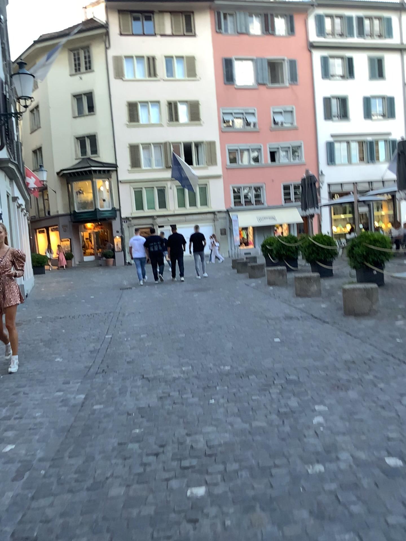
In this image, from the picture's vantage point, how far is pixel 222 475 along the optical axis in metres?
2.40

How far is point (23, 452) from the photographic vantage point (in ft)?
9.66

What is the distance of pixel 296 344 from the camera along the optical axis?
4.96 metres

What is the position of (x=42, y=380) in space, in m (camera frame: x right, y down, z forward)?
(-1.59, 1.15, 4.47)

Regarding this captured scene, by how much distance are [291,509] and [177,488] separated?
603mm

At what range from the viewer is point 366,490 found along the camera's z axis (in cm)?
216

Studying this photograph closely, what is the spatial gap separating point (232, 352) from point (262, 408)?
1536 mm

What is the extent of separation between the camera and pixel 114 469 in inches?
102

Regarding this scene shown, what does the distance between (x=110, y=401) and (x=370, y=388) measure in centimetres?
208

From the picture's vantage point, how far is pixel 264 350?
15.7 ft

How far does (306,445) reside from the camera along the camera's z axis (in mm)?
2641

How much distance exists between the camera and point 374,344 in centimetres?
473

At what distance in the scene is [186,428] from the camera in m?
3.02

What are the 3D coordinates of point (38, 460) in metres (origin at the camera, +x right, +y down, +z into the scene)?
(-1.02, 1.22, 2.81)

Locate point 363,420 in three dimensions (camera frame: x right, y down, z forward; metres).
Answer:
(1.05, 1.01, 2.93)
